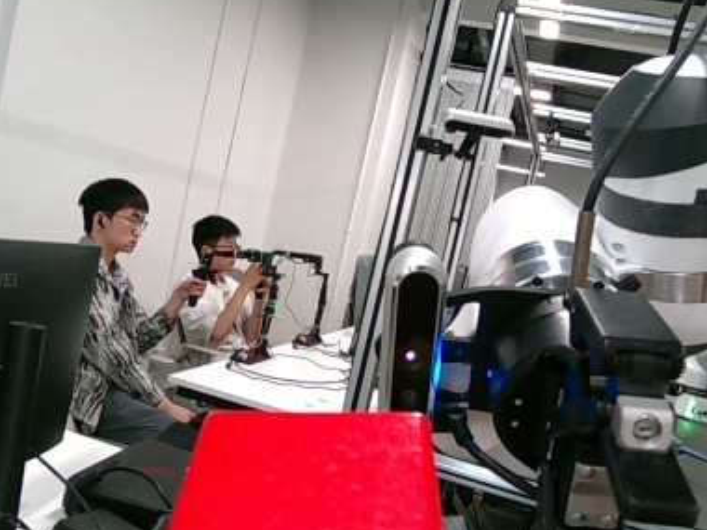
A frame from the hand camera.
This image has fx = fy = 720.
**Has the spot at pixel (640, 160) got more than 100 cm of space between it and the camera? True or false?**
False.

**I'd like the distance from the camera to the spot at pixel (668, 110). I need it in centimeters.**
Roughly 42.5 cm.

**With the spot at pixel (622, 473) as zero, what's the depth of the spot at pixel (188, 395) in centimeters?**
Roughly 184.5 cm.

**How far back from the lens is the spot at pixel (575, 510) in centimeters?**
Roughly 35.3 cm.

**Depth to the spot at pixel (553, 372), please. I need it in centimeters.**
Roughly 37.5 cm.

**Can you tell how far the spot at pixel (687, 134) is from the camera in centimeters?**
Roughly 42.0 cm.

